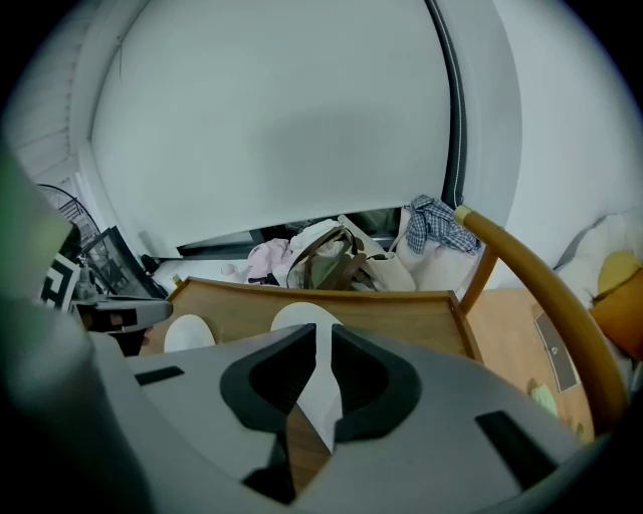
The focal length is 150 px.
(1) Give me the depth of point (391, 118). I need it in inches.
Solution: 14.5
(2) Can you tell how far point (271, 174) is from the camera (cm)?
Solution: 53.1
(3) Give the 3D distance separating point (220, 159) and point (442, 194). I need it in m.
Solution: 0.926
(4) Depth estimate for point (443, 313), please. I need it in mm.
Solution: 180
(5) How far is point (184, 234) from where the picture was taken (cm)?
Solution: 77.9
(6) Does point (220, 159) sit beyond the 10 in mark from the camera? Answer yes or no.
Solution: yes
